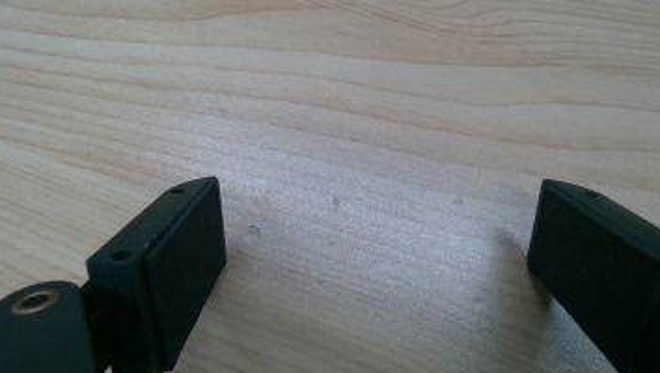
What is the depth value of the point at [181, 280]?
2.8 inches

Which is nearest the camera out of the point at [288, 206] and the point at [153, 206]?
the point at [153, 206]

Roughly how far is the point at [571, 250] from the point at [138, 90] in the actual scene?
4.9 inches

Relative to the point at [55, 256], how far back does the point at [138, 90] sit?
1.0 inches

The point at [571, 250] is how far from the camera?
2.9 inches

